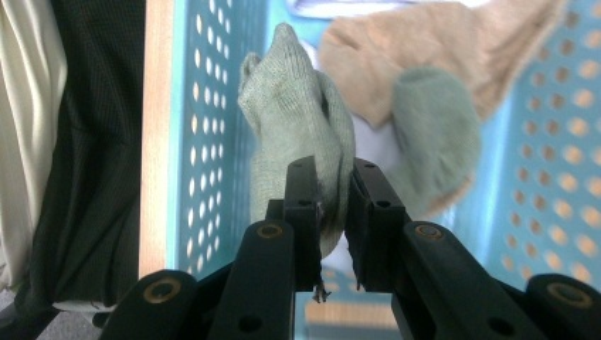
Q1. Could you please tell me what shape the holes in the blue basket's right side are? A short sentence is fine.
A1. The holes are rounded, like small ovals.

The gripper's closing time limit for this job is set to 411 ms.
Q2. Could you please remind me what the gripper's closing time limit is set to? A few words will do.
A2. It is 411 ms.

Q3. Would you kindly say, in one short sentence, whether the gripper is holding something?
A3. Yes, the gripper is holding a piece of fabric.

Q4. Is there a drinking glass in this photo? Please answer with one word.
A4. No

Q5. Which is nearer to us in this shot, point column 414, row 116 or the grey-green sock at column 298, row 128?
A5. the grey-green sock at column 298, row 128

